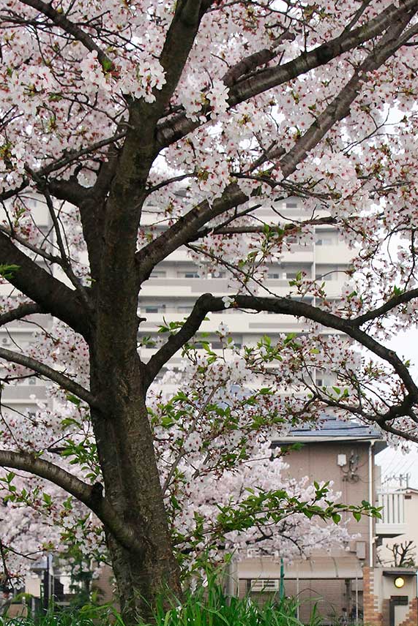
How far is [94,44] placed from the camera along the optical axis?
6227mm

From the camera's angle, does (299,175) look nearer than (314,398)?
Yes

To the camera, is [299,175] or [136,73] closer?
[136,73]

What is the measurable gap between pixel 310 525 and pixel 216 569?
18430mm

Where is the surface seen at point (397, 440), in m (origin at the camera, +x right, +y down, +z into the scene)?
(1.89, 1.29, 10.45)

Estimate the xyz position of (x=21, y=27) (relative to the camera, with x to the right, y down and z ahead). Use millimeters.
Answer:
(-1317, -2004, 7387)

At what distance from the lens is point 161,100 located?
570cm

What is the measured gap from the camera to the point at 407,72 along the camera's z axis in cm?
876

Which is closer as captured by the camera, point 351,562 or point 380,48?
point 380,48

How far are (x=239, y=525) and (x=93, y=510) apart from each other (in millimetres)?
1102

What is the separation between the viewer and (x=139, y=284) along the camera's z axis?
7.04 m

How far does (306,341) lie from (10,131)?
317 centimetres

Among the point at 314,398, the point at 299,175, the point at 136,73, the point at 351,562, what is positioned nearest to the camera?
the point at 136,73

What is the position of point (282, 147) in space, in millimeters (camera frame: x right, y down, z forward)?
(511, -1147, 7307)

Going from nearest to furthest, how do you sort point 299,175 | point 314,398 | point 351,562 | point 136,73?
point 136,73
point 299,175
point 314,398
point 351,562

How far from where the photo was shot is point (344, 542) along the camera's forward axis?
99.0 ft

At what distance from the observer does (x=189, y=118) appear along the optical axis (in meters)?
6.33

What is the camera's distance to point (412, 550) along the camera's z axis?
4937 centimetres

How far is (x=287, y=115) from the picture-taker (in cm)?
859

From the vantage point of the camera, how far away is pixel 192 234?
719cm

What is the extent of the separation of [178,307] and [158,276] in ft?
7.56

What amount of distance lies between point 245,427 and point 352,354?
147 cm

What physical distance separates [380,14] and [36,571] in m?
25.5
